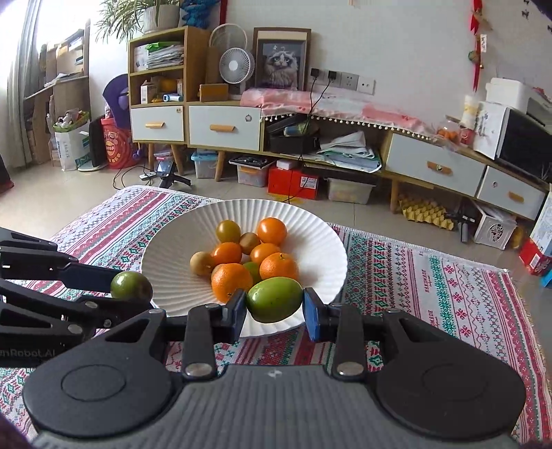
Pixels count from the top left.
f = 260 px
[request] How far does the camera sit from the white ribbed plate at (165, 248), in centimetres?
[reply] About 26.6 centimetres from the camera.
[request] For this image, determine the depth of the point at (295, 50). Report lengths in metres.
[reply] Depth: 1.011 metres.
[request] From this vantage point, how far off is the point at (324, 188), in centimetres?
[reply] Estimated at 118.8 centimetres.
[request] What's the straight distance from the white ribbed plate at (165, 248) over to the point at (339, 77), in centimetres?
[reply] 119.4 centimetres
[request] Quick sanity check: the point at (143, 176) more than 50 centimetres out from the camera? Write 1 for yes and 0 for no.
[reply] 1
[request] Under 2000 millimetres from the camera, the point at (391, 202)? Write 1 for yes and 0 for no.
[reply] 1
